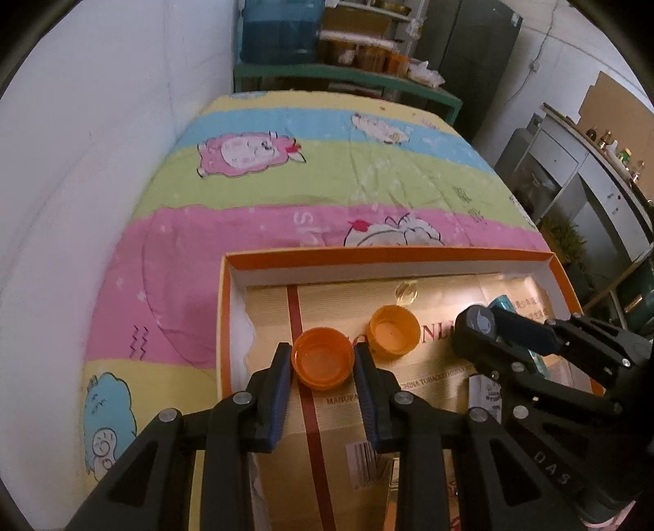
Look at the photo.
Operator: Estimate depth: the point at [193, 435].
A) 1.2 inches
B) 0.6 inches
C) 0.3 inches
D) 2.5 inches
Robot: D
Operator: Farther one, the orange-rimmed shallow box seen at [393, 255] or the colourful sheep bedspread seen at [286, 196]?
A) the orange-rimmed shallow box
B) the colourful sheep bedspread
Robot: B
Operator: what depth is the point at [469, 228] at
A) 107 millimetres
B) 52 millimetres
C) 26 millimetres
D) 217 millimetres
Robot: D
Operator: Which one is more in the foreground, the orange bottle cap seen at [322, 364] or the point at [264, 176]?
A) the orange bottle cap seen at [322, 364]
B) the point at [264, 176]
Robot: A
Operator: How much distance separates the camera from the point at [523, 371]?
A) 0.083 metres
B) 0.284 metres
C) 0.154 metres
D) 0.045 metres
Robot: A
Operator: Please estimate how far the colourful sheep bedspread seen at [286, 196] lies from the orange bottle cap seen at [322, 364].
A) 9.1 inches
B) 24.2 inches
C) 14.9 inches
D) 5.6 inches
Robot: D
